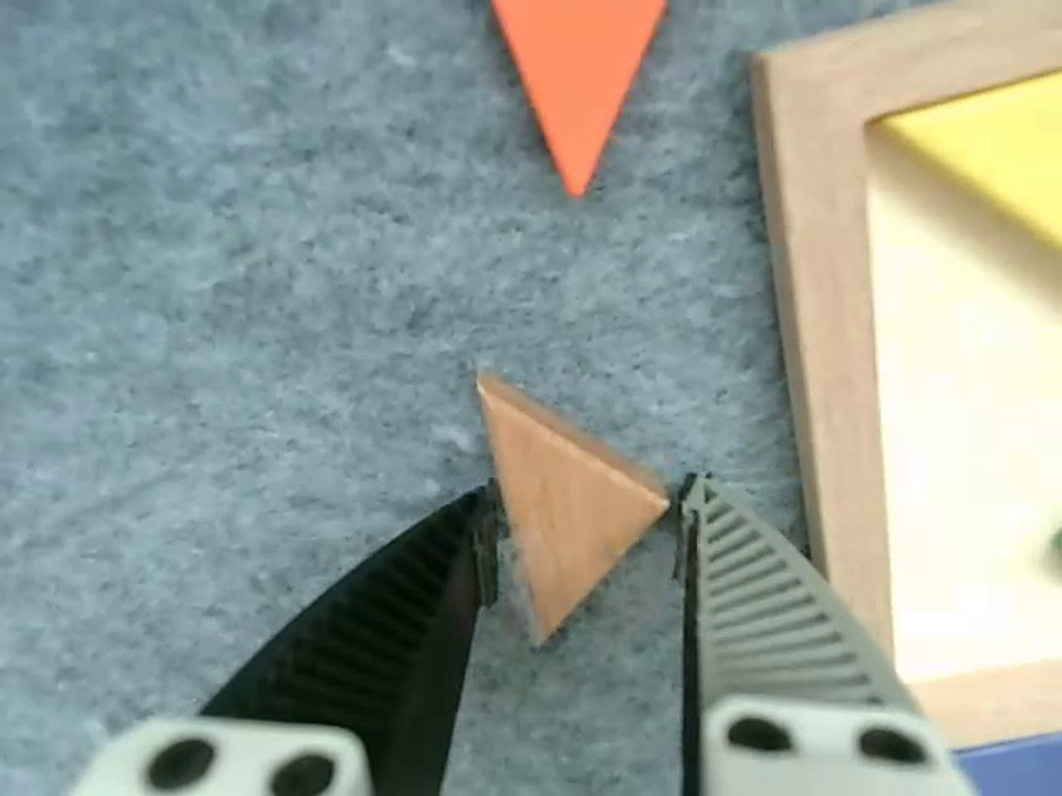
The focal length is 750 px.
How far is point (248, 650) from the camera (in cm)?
13.9
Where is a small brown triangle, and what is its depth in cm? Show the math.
Location: (581, 504)
Opposite edges: (506, 509), (650, 476)
Size in pixels = sqrt((650 - 506)**2 + (509 - 476)**2) = 148 px
True size ~ 2.3 cm
Distance = focal length * true size / size in pixels = 750 * 2.3 / 148 = 11.7 cm
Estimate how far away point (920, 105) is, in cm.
8.6
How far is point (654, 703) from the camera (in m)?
0.14
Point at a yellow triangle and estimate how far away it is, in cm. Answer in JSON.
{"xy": [993, 140], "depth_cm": 8.7}
